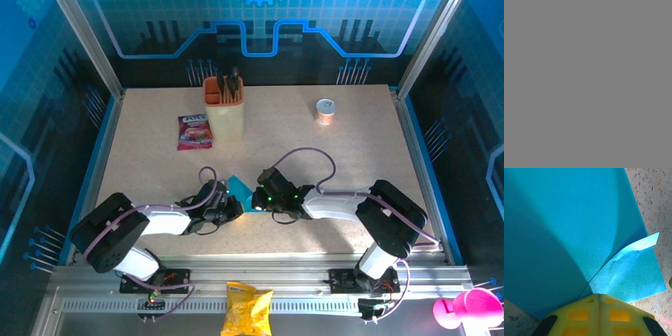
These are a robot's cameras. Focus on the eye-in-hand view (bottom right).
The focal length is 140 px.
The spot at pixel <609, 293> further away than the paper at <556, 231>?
yes

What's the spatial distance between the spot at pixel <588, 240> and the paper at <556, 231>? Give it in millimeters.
21mm

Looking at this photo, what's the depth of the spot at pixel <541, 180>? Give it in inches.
2.4in

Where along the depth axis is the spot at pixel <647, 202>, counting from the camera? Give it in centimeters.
11.5cm

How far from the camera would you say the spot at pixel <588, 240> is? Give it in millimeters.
81mm

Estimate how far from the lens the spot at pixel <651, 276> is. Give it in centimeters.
13.2cm

